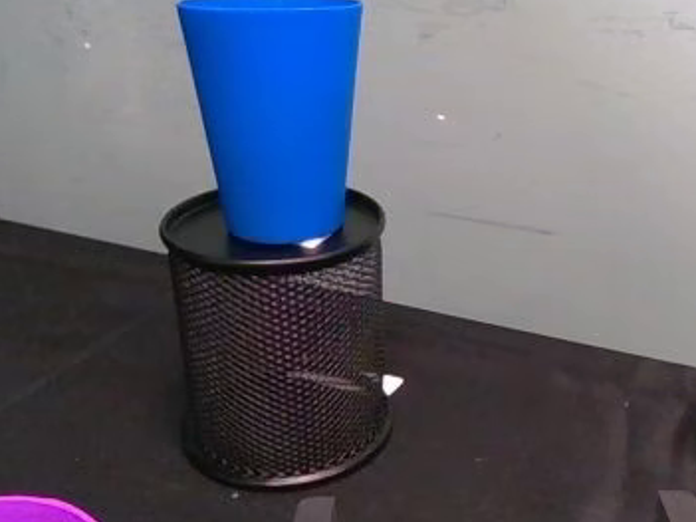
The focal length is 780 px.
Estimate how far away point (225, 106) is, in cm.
26.0
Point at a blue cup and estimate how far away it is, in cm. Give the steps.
Position in the image: (270, 58)
Endpoints: (203, 120), (349, 120)
Span in the image = 349 − 203 = 146 px
Physical span ≈ 5.0 cm
Distance from the camera = focal length × physical span / span in the image = 780 × 5.0 / 146 = 26.7 cm
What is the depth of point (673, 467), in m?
0.326
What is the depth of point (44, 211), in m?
0.962
